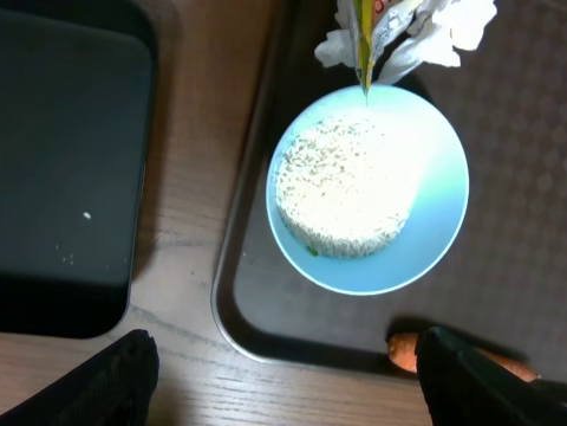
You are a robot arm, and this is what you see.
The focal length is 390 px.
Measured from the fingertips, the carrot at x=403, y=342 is 20.4cm away.
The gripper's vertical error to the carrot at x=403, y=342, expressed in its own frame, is 12.9cm down.
